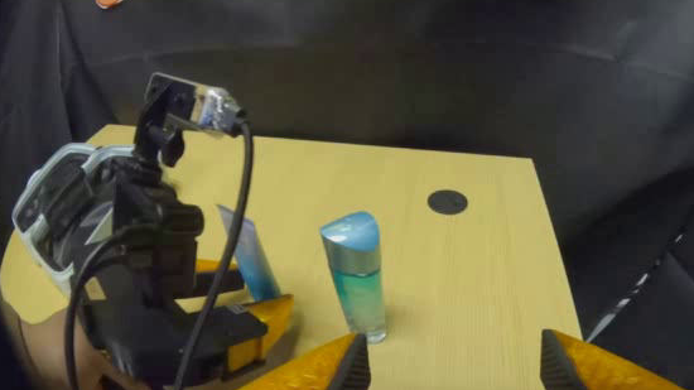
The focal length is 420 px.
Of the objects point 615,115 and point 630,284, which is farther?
point 630,284

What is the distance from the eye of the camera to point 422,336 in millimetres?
362

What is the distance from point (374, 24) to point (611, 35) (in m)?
0.367

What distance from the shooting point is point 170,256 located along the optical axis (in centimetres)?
23.9

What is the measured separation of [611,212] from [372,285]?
1.874 ft

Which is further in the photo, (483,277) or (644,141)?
(644,141)

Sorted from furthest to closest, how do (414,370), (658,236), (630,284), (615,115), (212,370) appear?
(630,284) → (658,236) → (615,115) → (414,370) → (212,370)

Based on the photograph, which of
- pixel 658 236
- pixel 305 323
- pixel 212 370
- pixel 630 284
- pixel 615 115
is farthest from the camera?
pixel 630 284

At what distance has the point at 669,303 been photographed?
0.614 meters

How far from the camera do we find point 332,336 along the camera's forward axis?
37.6cm

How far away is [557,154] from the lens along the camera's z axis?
59.2 cm

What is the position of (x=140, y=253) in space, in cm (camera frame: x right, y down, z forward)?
(-13.0, 4.2, 22.0)

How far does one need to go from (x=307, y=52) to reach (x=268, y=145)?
8.15 inches

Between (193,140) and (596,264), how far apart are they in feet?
2.938

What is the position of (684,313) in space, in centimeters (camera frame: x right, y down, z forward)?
(66.2, 30.9, 56.5)

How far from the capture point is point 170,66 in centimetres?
74.8

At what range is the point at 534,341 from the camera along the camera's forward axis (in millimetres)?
331

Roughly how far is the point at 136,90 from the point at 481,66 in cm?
78.1

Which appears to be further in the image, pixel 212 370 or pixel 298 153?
pixel 298 153

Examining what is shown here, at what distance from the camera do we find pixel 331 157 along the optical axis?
0.666 m

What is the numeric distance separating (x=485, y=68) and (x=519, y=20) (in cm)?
10.0

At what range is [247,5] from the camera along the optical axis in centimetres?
60.1

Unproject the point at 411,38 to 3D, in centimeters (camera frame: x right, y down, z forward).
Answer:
(8.8, -26.5, 54.8)
